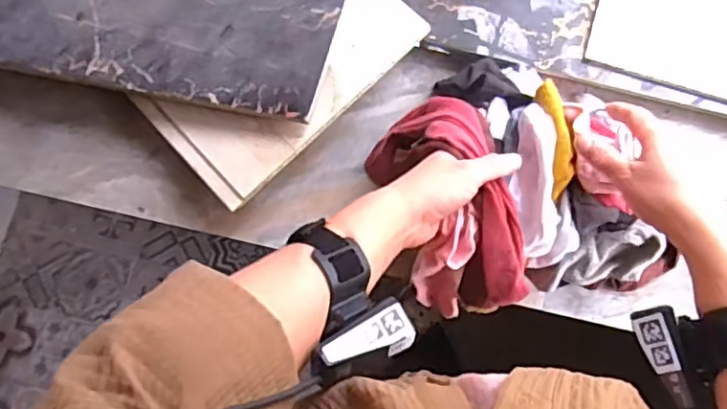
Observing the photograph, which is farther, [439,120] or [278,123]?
[278,123]

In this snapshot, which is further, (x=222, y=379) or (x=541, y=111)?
(x=541, y=111)

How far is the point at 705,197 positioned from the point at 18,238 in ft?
4.508

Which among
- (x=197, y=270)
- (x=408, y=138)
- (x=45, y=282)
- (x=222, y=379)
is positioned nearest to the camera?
(x=222, y=379)

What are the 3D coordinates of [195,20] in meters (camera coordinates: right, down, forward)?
(-0.162, -0.183, 0.630)

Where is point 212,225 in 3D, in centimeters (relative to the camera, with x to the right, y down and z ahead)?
(-15.3, 2.0, 68.3)

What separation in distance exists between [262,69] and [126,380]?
1.131ft

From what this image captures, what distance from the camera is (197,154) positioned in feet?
2.071

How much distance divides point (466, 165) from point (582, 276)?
0.593ft

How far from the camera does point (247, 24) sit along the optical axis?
626 mm

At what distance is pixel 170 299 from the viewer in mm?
375

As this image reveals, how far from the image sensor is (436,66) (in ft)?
2.180

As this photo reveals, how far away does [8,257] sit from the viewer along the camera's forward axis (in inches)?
57.06

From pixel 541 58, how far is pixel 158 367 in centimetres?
45.8

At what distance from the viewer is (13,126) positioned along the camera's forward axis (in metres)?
0.716

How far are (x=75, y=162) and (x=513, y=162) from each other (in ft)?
1.539

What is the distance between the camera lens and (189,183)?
679 mm

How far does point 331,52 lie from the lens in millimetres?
606

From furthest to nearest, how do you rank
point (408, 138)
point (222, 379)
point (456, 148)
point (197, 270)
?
point (408, 138), point (456, 148), point (197, 270), point (222, 379)

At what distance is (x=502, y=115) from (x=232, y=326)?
1.097 feet

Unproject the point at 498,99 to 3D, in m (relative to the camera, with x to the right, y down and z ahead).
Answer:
(0.132, -0.103, 0.580)

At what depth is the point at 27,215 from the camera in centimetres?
146.0
